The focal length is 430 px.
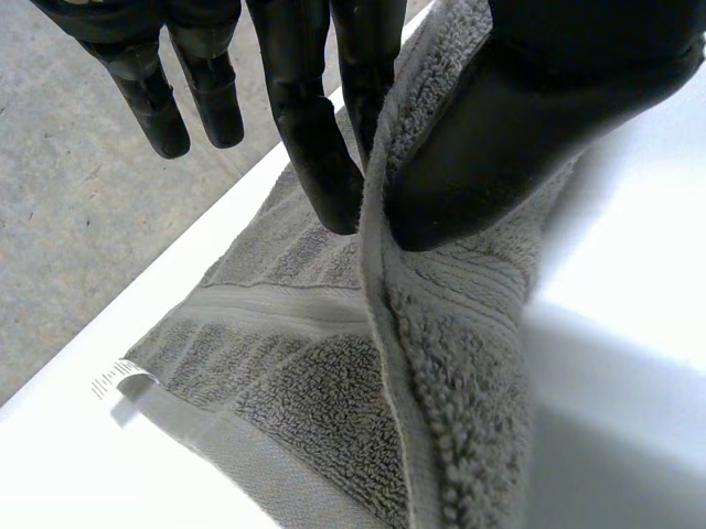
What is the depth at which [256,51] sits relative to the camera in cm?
69.2

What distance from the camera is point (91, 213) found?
1.983 feet

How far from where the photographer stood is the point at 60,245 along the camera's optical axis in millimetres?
591

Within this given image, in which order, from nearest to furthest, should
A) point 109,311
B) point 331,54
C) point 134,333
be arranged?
point 134,333, point 109,311, point 331,54

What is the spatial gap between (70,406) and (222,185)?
374mm

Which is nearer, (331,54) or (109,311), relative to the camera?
(109,311)

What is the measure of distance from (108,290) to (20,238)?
0.126 metres

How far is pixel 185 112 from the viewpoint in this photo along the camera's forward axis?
65.0 cm

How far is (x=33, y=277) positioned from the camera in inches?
22.84

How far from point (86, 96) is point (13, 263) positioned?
24.5cm

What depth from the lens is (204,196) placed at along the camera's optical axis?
682 millimetres

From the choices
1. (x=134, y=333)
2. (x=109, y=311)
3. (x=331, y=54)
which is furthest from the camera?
(x=331, y=54)

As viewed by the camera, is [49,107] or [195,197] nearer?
[49,107]

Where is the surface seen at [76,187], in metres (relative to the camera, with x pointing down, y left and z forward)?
(-0.111, 0.382, 0.592)

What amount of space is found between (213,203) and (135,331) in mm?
252

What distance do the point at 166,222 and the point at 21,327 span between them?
0.236 metres

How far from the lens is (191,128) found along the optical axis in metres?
0.657

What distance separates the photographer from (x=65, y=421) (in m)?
0.453

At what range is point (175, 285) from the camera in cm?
53.7

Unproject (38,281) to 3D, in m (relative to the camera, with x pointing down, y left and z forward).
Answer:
(0.018, 0.429, 0.583)

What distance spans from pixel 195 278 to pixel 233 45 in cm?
39.4

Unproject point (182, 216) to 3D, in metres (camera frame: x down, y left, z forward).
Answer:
(-0.080, 0.266, 0.669)

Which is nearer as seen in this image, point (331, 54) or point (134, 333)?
point (134, 333)
